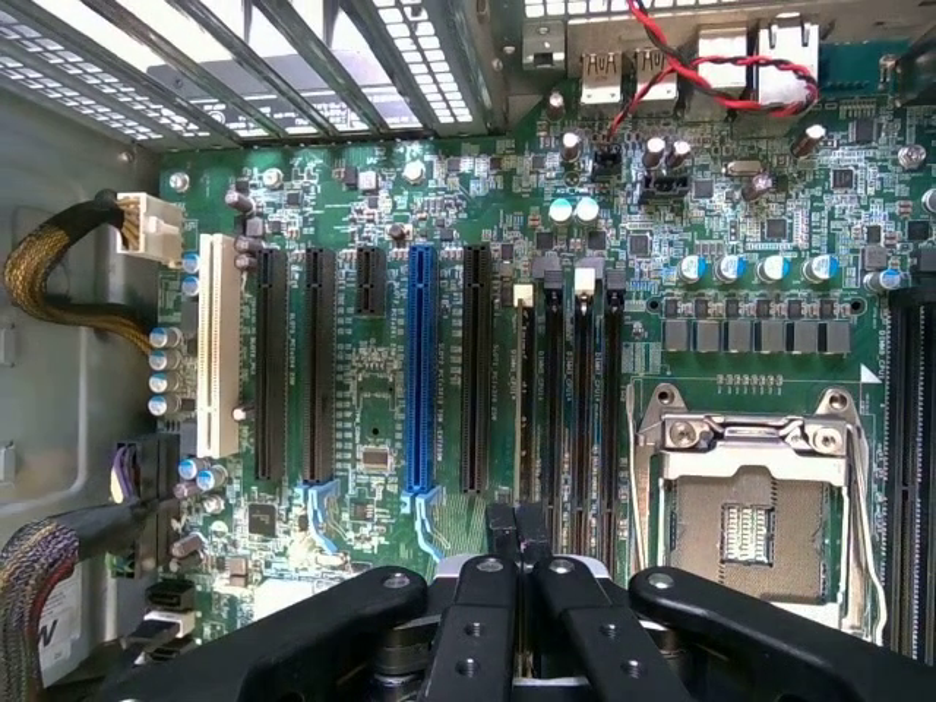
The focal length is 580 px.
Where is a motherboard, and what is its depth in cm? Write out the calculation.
Pixel: (629, 329)
Endpoints: (151, 362), (888, 363)
Apparent size = √((888 - 151)² + (363 - 362)²) = 737 px
True size ≈ 27.0 cm
Depth = focal length · true size / apparent size = 580 · 27.0 / 737 = 21.2 cm
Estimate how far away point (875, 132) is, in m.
0.191
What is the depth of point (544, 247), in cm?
21.0
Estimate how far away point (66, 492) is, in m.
0.206
